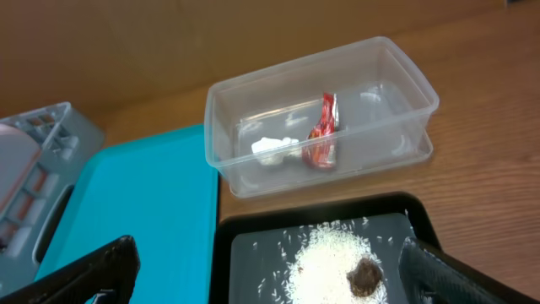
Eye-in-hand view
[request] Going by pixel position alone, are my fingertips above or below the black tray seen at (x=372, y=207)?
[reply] In the image, the fingertips are below the black tray seen at (x=372, y=207).
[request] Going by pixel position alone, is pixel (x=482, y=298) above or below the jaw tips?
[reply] Pixel (x=482, y=298) appears below the jaw tips in the 2D image.
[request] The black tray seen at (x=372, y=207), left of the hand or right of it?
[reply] Going by the photo, right.
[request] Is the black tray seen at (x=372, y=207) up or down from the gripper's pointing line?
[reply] Move the gripper down.
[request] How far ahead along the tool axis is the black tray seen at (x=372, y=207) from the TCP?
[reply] Roughly 9.2 inches.
